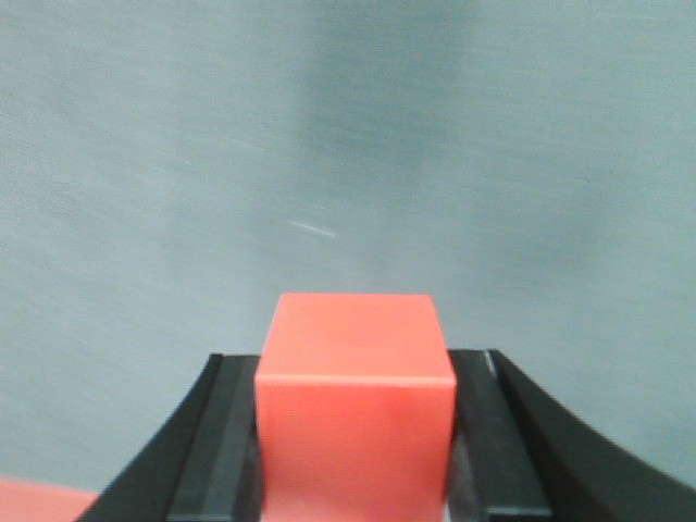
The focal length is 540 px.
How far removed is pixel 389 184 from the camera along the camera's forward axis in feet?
0.731

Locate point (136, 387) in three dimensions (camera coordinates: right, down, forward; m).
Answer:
(-0.094, 0.065, 0.242)

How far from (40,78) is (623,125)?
236 mm

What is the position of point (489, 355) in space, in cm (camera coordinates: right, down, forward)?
(2.9, 2.2, 10.8)

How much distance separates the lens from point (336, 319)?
0.109m

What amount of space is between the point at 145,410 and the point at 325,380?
18.4 centimetres

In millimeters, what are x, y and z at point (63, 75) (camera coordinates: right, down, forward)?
(-116, -69, 223)

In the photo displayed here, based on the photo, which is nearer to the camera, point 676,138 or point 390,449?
point 390,449

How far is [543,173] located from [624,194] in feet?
0.108

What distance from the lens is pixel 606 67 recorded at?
0.211 m

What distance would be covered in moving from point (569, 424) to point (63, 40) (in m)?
0.231

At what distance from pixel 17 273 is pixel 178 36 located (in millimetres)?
124

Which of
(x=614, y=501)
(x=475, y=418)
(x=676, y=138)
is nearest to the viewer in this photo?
(x=614, y=501)

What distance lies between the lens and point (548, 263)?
0.223m

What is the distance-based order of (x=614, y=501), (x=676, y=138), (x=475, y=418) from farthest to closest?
1. (x=676, y=138)
2. (x=475, y=418)
3. (x=614, y=501)

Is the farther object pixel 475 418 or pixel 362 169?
pixel 362 169

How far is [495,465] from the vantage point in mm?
81

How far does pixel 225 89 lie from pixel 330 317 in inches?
5.63

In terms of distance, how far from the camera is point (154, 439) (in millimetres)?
85

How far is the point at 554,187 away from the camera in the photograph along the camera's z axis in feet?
0.718

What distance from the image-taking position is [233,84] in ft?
0.723

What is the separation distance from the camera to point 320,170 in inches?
8.79

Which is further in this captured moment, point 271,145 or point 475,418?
point 271,145
